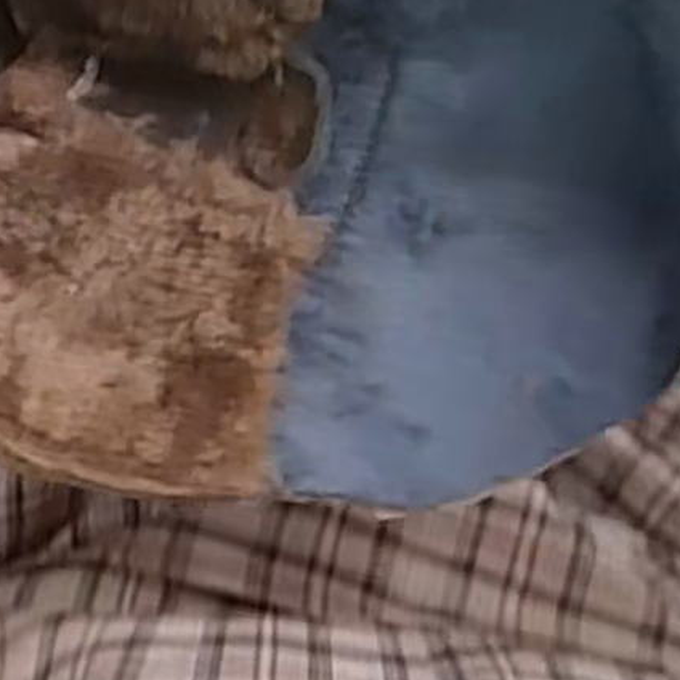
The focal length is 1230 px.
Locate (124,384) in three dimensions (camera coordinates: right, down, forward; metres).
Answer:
(-0.048, 0.010, 0.269)

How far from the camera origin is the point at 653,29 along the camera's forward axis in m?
0.282

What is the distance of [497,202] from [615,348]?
0.152ft

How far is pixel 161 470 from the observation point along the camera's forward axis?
26.2 cm

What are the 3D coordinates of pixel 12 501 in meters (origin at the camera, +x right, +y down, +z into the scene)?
(-0.101, 0.050, 0.374)

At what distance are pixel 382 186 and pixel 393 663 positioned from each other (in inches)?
4.33

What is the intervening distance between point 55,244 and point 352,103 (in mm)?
81

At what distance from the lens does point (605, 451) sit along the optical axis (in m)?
0.434

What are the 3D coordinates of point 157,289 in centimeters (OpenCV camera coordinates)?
(-4.3, -1.2, 28.5)

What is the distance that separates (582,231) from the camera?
316mm

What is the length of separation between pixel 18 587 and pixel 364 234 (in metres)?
0.142

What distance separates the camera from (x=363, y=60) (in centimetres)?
29.3

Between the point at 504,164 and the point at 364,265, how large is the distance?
0.044 meters

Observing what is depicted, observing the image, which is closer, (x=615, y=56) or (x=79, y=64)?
(x=615, y=56)

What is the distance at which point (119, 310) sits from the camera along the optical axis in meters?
0.285

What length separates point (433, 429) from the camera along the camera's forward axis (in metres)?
0.293

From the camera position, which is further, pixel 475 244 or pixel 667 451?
pixel 667 451

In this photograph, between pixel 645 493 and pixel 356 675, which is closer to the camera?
pixel 356 675

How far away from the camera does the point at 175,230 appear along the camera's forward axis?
29.6 centimetres

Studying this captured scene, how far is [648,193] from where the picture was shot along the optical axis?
30.8cm

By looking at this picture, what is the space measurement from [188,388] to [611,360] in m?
0.109

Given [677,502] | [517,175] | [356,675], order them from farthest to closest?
1. [677,502]
2. [517,175]
3. [356,675]

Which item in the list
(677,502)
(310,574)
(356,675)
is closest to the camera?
(356,675)
